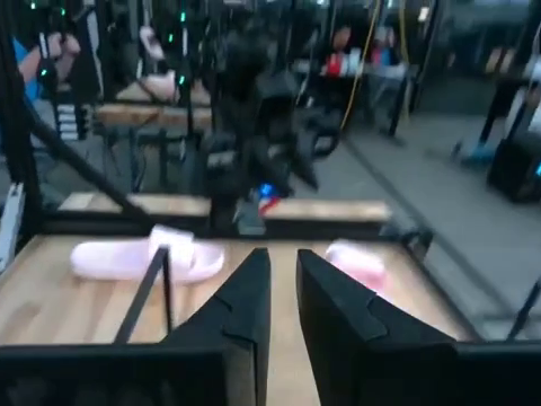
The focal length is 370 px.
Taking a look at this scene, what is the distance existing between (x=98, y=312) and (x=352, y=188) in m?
2.819

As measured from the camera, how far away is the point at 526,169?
3015mm

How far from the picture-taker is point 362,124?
201.92 inches

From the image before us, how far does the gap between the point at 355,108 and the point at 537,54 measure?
6.469 ft

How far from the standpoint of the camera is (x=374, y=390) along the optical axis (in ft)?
0.181

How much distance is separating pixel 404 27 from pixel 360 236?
14.682 feet

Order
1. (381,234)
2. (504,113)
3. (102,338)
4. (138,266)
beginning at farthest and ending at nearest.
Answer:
(504,113), (381,234), (138,266), (102,338)

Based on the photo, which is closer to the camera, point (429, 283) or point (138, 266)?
point (138, 266)

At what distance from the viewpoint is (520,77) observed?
350.4 centimetres

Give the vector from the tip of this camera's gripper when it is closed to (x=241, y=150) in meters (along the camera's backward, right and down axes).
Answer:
(-0.308, -0.039, -0.077)

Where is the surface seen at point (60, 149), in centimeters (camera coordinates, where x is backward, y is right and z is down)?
(-61.8, -36.3, -9.2)

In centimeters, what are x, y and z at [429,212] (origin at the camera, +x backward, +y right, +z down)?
(-289.1, 122.7, 7.3)

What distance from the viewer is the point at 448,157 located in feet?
13.681

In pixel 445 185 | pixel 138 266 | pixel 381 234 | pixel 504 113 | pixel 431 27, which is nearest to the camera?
pixel 138 266

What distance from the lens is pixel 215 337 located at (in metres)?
0.060

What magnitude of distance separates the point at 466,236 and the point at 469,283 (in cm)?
59.8

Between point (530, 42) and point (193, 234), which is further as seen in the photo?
point (530, 42)

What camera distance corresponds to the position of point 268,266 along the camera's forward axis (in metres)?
0.094

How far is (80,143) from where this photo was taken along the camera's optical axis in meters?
1.720

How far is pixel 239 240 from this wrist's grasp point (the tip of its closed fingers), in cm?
63.0

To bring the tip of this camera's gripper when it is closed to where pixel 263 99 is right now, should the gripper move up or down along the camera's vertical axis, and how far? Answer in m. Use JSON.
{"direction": "up", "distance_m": 0.134}

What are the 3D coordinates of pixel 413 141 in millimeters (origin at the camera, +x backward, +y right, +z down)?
(-4609, 1753, -760)

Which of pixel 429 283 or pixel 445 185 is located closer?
pixel 429 283

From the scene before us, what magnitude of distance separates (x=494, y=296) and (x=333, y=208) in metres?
1.623

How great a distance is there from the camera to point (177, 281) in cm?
60.5

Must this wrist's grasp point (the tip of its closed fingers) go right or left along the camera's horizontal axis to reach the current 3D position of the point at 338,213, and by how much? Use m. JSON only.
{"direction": "right", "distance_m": 0.150}

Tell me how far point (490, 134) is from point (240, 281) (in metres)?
4.893
